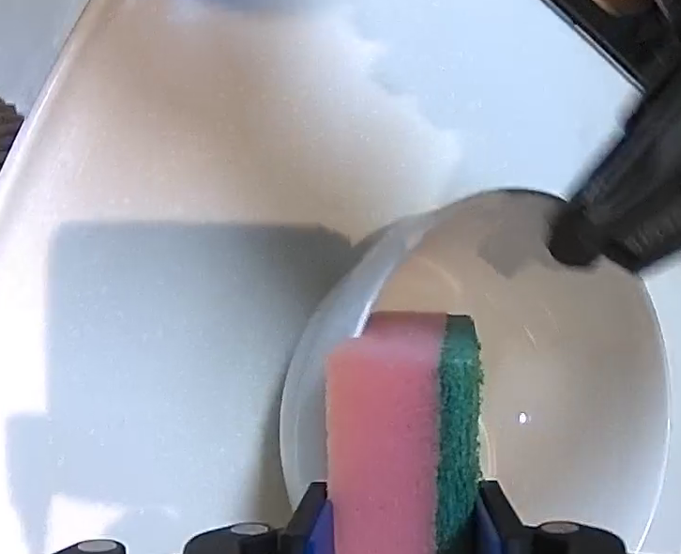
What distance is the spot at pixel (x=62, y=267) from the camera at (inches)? around 9 in
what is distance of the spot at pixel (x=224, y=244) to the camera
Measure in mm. around 254 mm
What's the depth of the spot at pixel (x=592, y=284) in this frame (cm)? around 25 cm
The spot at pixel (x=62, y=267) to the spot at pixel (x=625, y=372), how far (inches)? around 8 in
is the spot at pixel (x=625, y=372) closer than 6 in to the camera no
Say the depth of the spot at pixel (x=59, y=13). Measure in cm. around 101 cm
